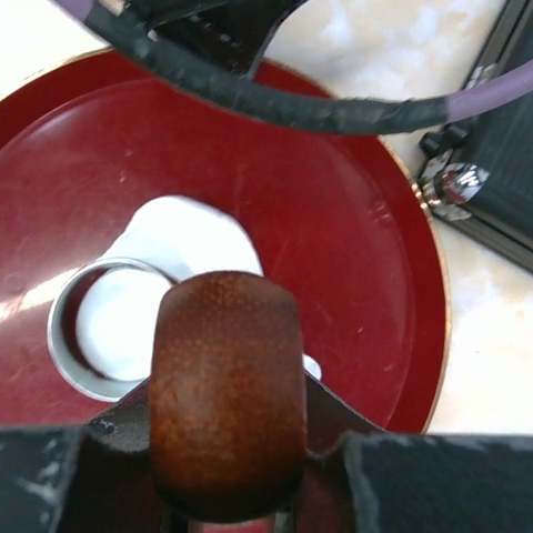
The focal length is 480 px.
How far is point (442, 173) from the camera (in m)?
0.251
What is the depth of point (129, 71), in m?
0.274
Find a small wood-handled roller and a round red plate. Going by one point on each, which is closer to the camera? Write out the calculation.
Small wood-handled roller: pixel (227, 371), depth ≈ 6.6 cm
Round red plate: pixel (97, 141), depth ≈ 27.6 cm
Comparison: 6.6 < 27.6
Closer: small wood-handled roller
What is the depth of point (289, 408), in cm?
6.7
